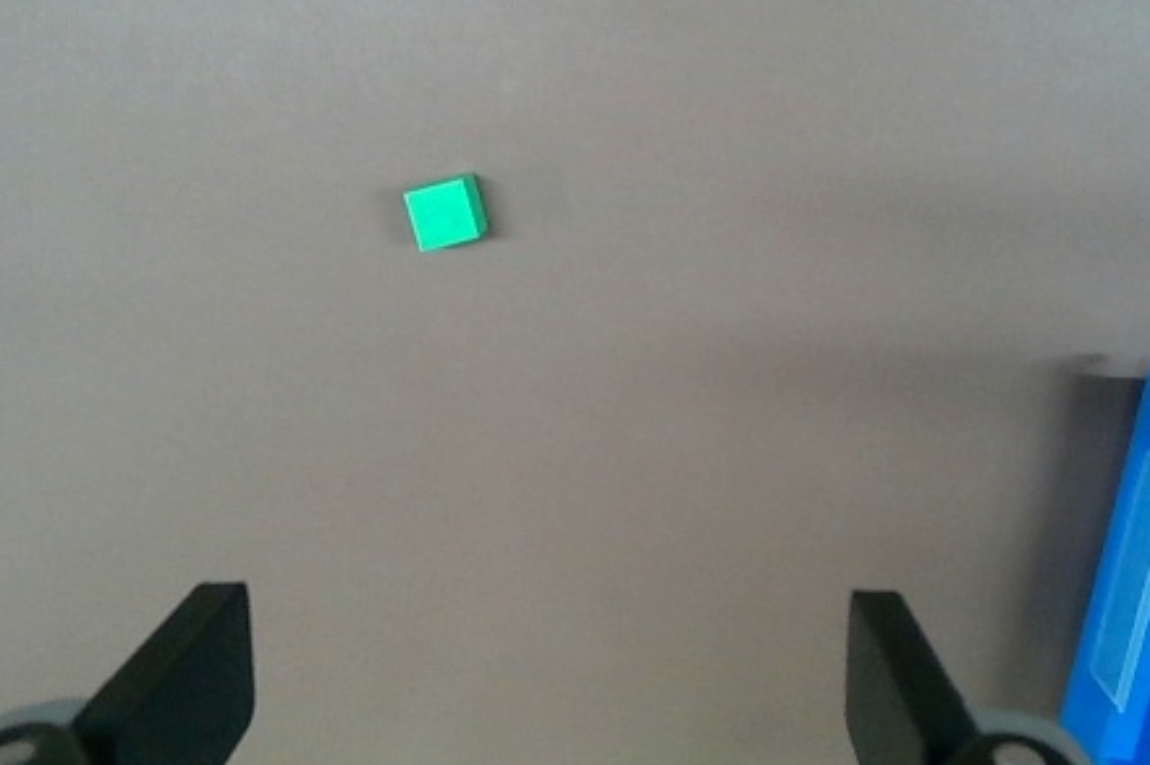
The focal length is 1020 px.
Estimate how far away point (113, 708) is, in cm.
11.6
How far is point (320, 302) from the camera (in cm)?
62.5
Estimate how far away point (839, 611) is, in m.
0.644
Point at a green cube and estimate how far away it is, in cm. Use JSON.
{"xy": [446, 213], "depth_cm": 57.8}
